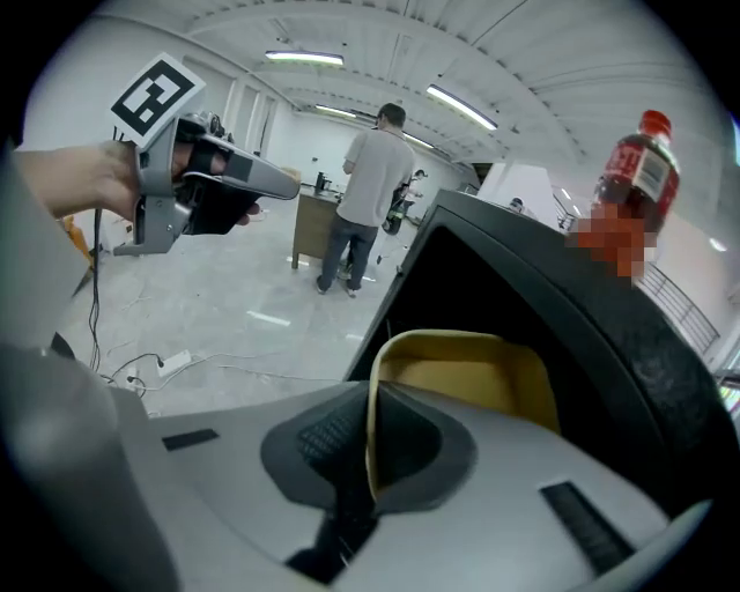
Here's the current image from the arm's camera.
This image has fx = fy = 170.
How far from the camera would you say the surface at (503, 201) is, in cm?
273cm
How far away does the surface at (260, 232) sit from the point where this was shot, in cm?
194cm
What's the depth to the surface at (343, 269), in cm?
180cm
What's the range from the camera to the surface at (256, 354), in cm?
92cm
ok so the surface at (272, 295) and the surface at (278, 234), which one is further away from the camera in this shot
the surface at (278, 234)
